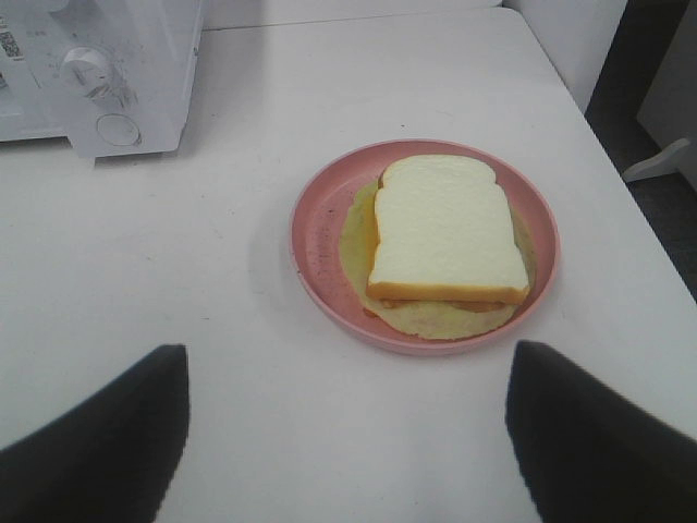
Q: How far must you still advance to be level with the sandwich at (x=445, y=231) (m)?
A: Roughly 0.268 m.
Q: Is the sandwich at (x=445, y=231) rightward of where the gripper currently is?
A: yes
